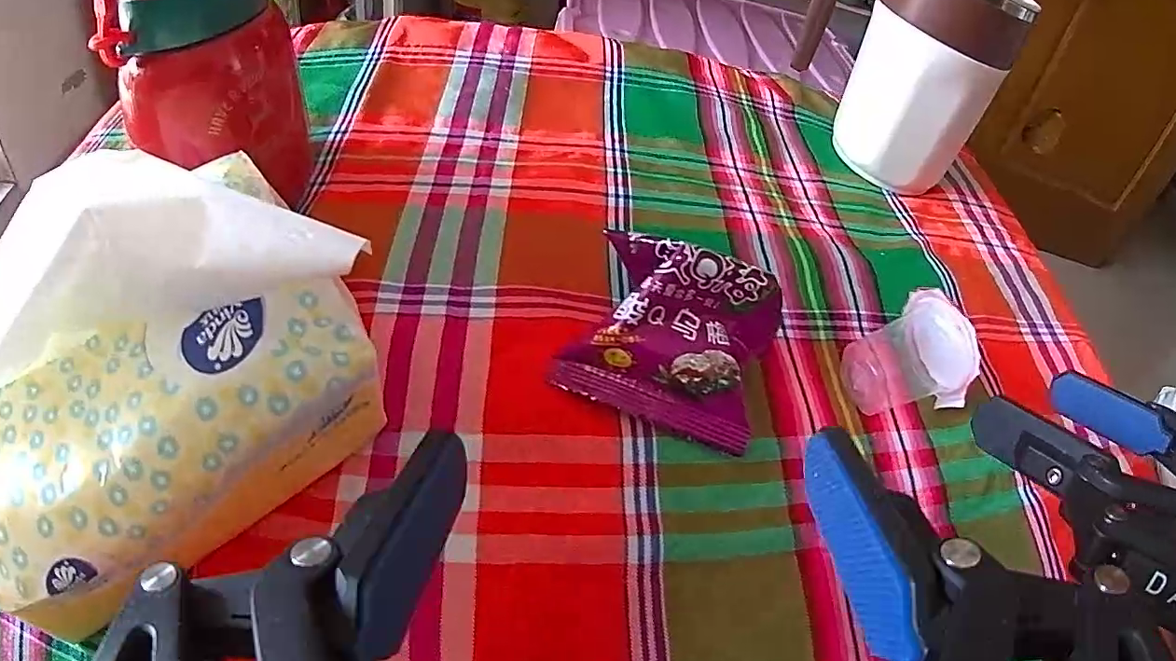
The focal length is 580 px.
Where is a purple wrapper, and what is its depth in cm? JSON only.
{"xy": [669, 360], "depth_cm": 16.6}
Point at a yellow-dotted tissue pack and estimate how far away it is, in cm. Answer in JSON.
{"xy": [156, 356], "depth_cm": 9.7}
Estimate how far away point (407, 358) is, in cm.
17.3
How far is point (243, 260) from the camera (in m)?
0.105
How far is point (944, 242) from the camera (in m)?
0.278
